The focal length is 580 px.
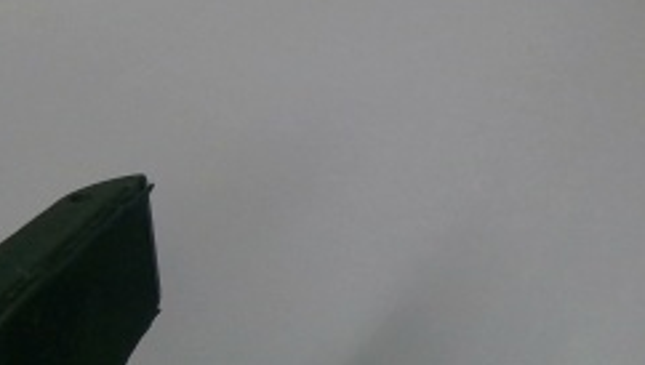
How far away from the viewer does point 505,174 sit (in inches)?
8.06

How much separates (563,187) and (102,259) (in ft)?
0.546

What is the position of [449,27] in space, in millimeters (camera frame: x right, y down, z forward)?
(59, -72, 264)

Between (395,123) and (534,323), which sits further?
(395,123)

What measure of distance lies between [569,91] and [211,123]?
14.6 cm

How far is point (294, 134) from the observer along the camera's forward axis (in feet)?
0.729

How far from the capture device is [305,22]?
27.1 centimetres

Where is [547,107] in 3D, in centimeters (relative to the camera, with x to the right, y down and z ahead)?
(9.1, -3.0, 22.6)

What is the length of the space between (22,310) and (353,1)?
245 mm

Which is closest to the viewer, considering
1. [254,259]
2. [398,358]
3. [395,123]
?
[398,358]

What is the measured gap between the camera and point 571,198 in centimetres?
19.6

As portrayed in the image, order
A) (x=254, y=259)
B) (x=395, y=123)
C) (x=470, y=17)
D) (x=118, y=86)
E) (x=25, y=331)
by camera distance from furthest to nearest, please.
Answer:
(x=470, y=17) > (x=118, y=86) > (x=395, y=123) > (x=254, y=259) > (x=25, y=331)

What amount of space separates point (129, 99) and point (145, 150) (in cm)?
3.1

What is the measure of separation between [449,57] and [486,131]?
1.89 inches

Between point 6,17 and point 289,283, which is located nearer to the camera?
point 289,283

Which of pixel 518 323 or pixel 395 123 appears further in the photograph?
pixel 395 123

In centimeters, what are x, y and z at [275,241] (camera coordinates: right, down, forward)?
(-1.5, 1.9, 19.1)

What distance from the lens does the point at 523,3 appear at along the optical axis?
27.5 centimetres

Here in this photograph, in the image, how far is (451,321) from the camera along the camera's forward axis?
169 millimetres

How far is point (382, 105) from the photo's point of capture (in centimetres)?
23.1

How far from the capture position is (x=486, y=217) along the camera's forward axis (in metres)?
0.193

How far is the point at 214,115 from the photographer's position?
23.2cm

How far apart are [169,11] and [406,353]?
0.656 feet
